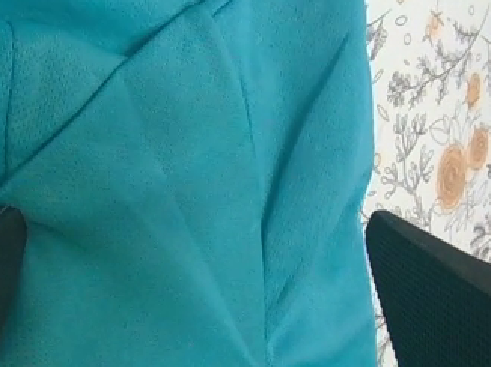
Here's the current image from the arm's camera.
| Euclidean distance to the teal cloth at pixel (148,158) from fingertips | 1.2in |
